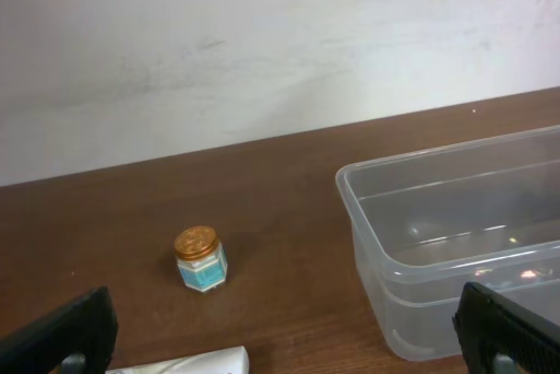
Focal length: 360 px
Was the camera aimed too far right to have the container at pixel (x=461, y=208) centred? Return JSON.
Answer:
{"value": "no"}
Suppose two copies of the container at pixel (x=461, y=208) slid sideways at the same speed in opposite directions. Which way, left or right, is the one that exits the photo last going? Return JSON.
Answer:
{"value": "left"}
